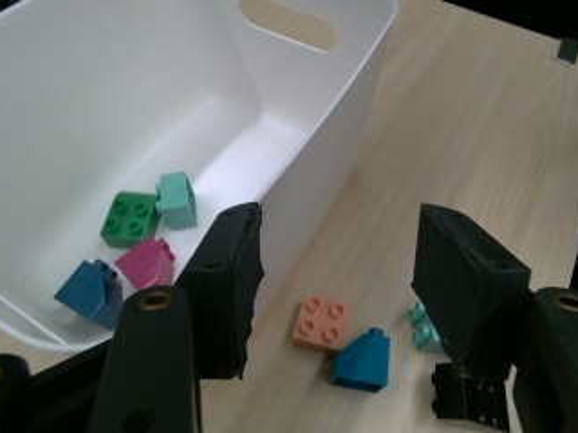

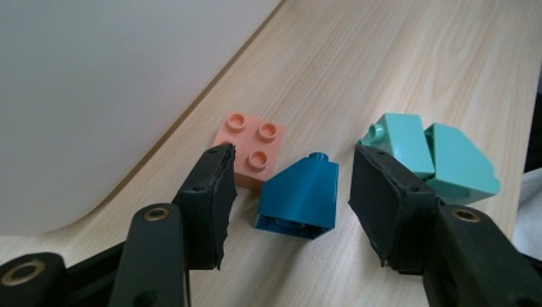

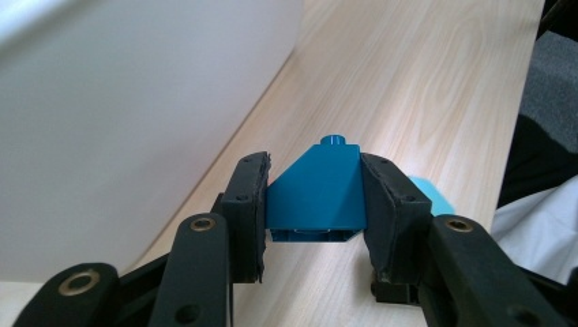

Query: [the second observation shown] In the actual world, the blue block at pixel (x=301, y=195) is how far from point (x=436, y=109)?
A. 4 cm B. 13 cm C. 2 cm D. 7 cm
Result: B. 13 cm
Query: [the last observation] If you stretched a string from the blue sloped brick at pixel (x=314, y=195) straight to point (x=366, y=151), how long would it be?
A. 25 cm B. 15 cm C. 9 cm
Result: B. 15 cm
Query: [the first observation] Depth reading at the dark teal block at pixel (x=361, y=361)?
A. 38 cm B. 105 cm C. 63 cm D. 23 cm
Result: D. 23 cm
